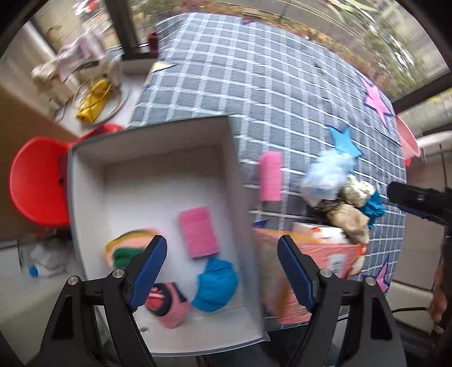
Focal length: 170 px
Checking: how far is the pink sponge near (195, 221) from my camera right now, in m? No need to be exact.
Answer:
0.25 m.
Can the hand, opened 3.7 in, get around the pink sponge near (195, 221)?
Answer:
Yes.
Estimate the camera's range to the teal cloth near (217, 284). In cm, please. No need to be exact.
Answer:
20 cm.
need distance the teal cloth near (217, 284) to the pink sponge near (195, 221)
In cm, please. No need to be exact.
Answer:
10 cm.
